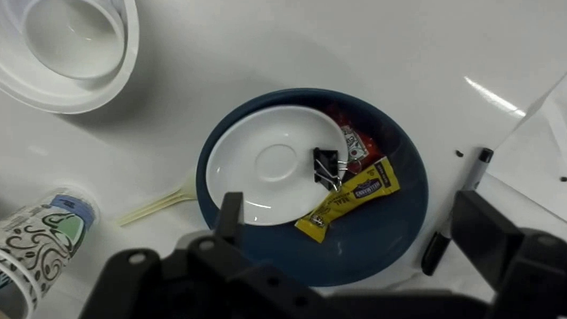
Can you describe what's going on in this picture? A robot gripper is above a white table, over a dark blue dish holding a white saucer, a binder clip, and a red and a yellow packet. Around it are white bowls, patterned paper cups, a pale yellow utensil, a black marker and some white paper.
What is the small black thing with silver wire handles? A binder clip
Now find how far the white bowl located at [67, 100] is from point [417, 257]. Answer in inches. 13.4 inches
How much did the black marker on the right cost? I can't tell what the marker cost from a photo.
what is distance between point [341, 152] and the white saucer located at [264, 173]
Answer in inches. 2.6 inches
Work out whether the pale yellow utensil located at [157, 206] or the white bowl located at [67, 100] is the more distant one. The pale yellow utensil
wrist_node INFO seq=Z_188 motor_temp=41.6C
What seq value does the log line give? The log line gives a seq value of Z_188.
